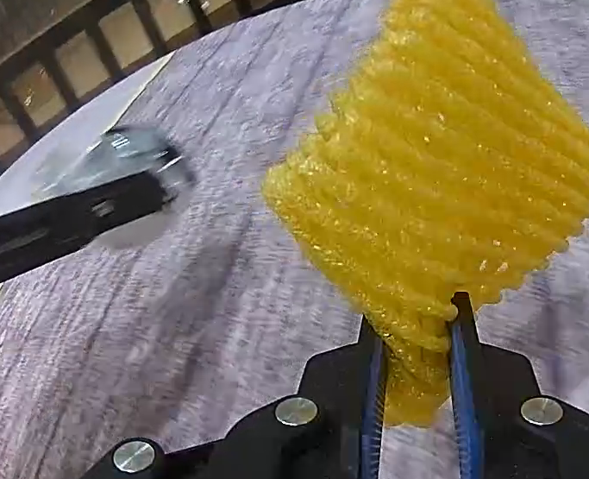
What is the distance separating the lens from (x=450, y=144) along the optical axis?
0.11 meters

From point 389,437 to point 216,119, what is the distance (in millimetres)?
323

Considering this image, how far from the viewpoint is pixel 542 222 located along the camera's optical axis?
0.12m

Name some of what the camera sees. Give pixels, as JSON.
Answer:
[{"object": "yellow foam net sleeve", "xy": [444, 149]}]

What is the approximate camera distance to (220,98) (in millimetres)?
469

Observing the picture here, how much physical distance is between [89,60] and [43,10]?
188 millimetres

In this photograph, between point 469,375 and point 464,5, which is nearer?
point 469,375

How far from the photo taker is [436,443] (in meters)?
0.17

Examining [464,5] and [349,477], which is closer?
[349,477]

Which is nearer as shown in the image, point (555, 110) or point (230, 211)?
point (555, 110)

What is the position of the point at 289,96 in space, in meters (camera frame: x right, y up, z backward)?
(-0.006, 0.113, -0.414)

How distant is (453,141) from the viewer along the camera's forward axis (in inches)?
4.24

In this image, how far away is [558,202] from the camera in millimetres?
121

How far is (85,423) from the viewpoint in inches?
10.00

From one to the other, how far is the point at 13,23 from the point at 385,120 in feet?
4.52

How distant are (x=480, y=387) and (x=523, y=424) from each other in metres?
0.01

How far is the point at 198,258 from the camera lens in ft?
1.02

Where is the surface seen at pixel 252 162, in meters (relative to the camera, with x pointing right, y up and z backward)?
(-0.030, 0.052, -0.363)
